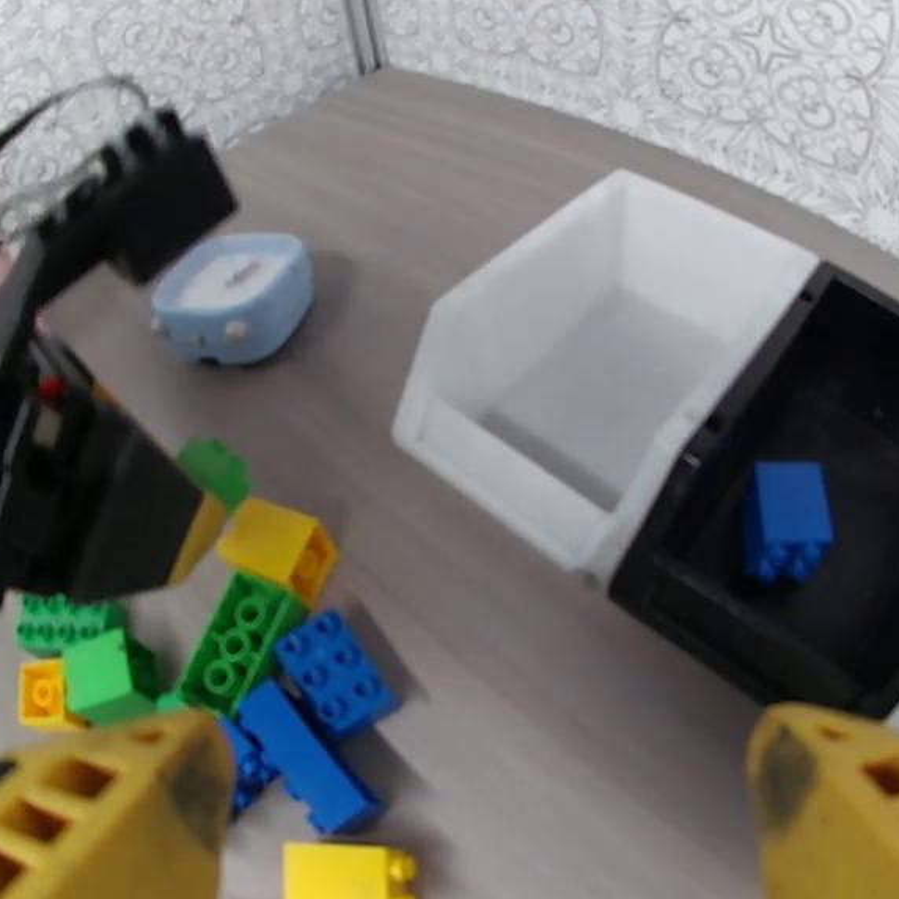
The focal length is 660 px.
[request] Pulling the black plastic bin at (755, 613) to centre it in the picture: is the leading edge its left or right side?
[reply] left
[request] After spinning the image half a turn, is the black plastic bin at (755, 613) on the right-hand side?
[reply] no
